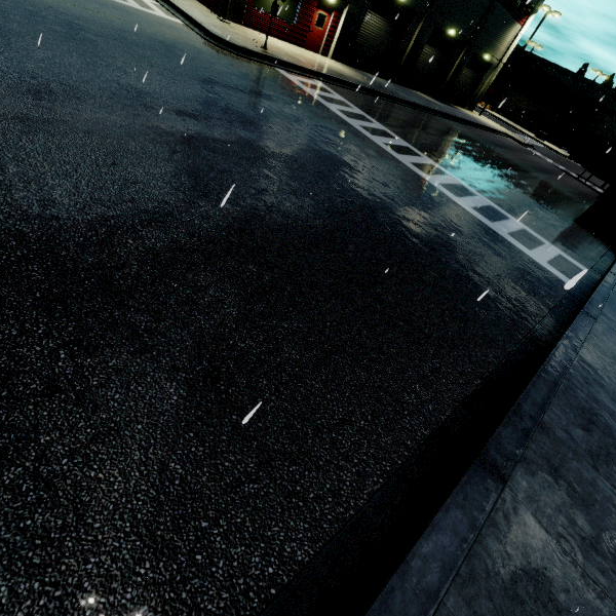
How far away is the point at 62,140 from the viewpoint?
4903 mm

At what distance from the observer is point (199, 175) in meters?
5.70

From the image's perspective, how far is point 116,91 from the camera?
679 cm

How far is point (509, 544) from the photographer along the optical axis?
9.15 feet

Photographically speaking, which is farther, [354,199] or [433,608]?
[354,199]

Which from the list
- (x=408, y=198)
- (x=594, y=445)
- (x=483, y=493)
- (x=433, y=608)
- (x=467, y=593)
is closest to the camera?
(x=433, y=608)

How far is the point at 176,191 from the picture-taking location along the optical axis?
5082mm

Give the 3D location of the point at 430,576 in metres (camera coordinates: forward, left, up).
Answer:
(2.36, -0.89, -1.94)

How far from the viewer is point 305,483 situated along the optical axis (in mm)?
2778

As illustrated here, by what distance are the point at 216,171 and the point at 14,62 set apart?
4221 mm

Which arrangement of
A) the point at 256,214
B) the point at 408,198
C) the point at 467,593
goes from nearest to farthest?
the point at 467,593
the point at 256,214
the point at 408,198

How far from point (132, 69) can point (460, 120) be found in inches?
1124

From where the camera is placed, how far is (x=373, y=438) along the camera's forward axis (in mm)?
3327

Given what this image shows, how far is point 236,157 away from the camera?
675 cm

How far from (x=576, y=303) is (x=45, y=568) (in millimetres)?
10269

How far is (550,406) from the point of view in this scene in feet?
14.4

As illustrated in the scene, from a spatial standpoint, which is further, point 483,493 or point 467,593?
point 483,493

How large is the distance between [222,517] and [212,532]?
0.11 m

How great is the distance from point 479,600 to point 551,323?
593 centimetres

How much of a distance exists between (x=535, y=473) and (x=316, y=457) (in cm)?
240

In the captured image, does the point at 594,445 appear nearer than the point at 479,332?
Yes

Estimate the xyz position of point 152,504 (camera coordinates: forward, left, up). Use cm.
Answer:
(229, 109, -138)

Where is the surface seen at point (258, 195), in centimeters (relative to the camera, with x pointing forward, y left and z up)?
(597, 91, 204)
